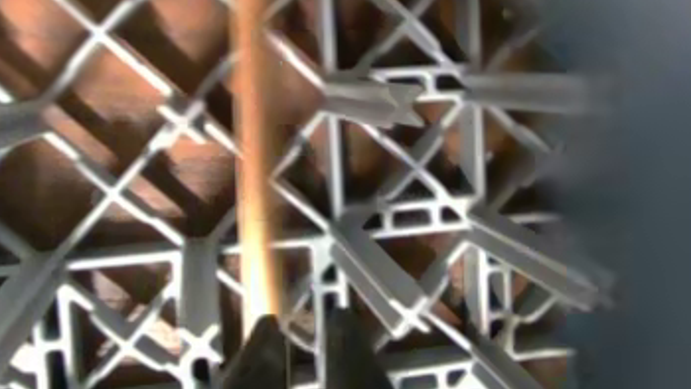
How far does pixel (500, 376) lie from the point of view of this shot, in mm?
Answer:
Somewhere near 241 millimeters.
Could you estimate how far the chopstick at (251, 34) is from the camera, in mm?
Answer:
The chopstick at (251, 34) sits about 218 millimeters away.
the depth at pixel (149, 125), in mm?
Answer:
Estimated at 226 millimeters.
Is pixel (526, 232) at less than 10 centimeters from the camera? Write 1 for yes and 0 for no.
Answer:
0
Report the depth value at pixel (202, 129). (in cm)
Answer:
Looks like 22.4 centimeters.
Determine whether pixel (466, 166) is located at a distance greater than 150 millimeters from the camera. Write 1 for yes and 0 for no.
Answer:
1
